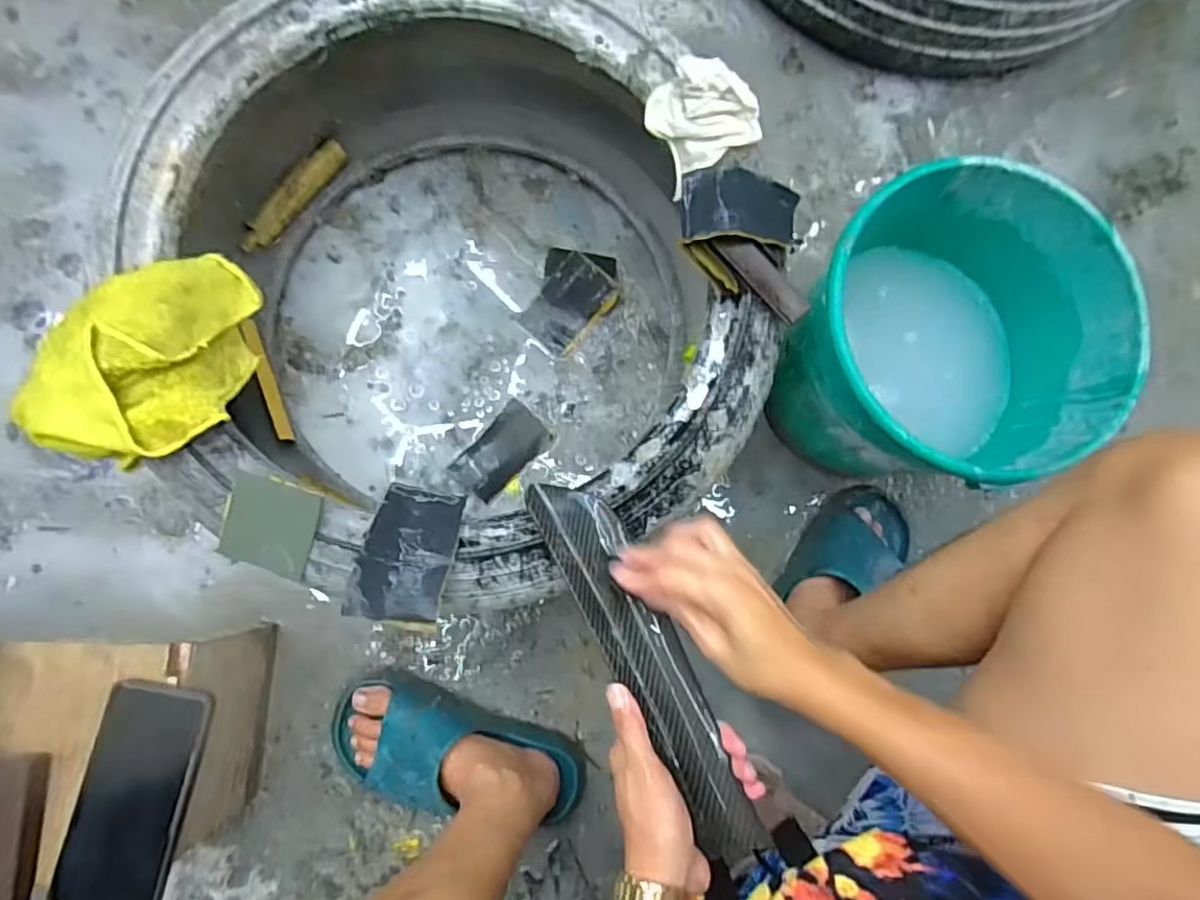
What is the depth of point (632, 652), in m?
0.452
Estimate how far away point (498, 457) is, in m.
0.729
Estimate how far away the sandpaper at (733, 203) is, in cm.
55.2
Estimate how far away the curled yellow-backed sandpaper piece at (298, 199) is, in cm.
71.9
